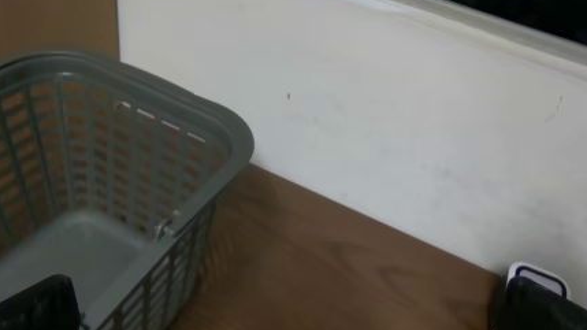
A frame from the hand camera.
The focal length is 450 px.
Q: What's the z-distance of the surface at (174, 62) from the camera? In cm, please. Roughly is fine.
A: 77 cm
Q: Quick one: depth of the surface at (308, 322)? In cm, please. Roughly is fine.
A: 62 cm
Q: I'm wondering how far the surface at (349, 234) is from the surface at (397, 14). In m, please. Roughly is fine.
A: 0.36 m
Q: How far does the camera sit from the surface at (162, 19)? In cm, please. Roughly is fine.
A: 73 cm
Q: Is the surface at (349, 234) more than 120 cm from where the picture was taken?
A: No
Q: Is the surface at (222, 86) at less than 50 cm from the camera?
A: No
